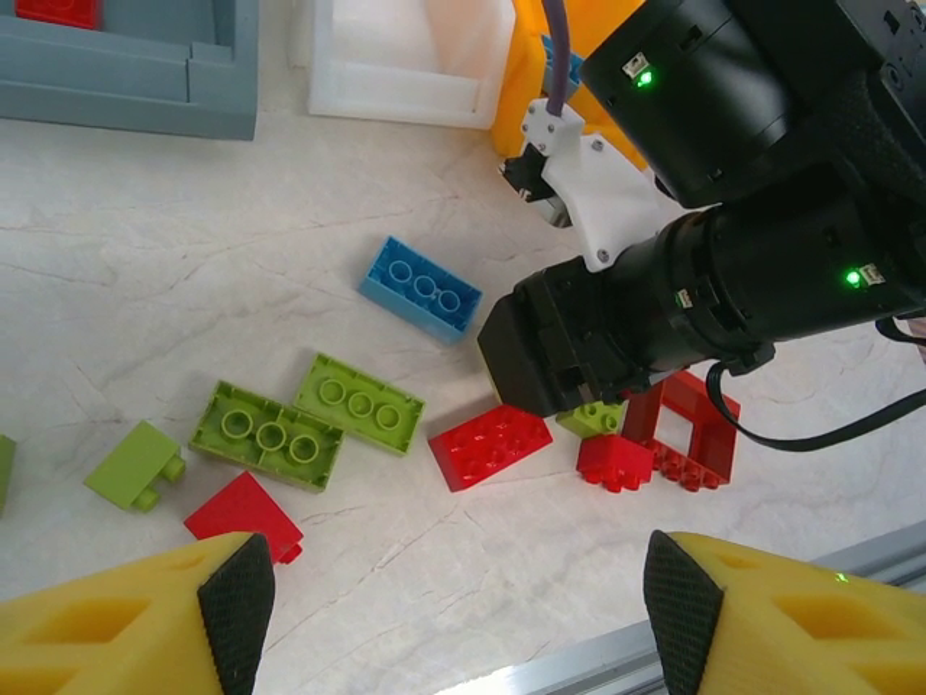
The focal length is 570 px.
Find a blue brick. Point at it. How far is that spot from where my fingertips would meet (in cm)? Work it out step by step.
Where the fingertips would meet: pixel (459, 564), depth: about 9.3 cm
Blue brick: pixel (402, 281), depth: about 31.3 cm
Ahead = object depth - fingertip depth = 31.3 - 9.3 = 22.0 cm
Right of the fingertips: about -2.9 cm
Down from the fingertips: about -7.2 cm
Straight-line distance = sqrt(ahead^2 + right^2 + down^2) = sqrt(22.0^2 + (-2.9)^2 + (-7.2)^2) = 23.3 cm
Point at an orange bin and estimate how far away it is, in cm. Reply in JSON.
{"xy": [528, 80], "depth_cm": 34.7}
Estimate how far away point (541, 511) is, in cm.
32.9
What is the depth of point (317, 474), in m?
0.268
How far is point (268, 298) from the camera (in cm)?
30.3
